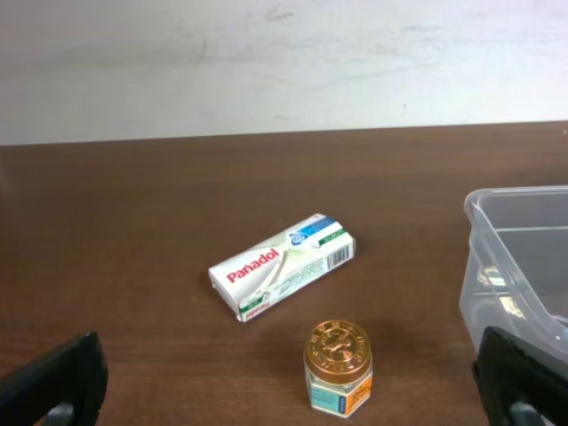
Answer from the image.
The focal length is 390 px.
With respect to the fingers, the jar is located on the right.
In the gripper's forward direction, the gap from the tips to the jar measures 9.6 cm.
